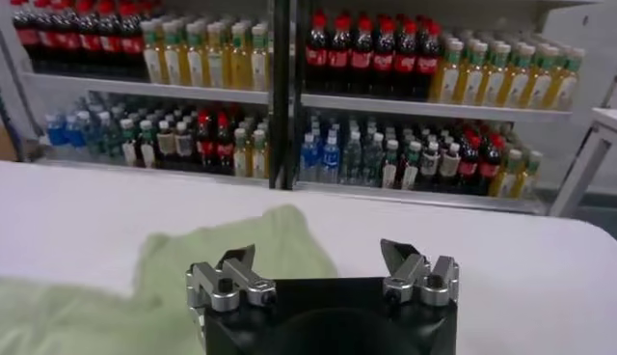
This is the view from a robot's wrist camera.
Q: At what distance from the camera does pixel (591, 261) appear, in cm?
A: roughly 35 centimetres
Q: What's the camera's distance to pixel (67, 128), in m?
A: roughly 1.19 metres
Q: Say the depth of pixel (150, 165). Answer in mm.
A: roughly 1228 millimetres
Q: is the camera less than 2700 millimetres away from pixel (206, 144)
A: yes
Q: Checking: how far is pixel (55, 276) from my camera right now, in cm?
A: roughly 29 centimetres
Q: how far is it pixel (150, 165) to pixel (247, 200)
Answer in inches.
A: roughly 39 inches
